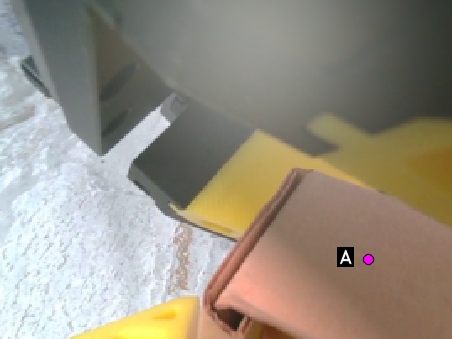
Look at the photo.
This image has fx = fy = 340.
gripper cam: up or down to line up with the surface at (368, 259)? up
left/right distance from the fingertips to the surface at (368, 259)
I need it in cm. 3 right
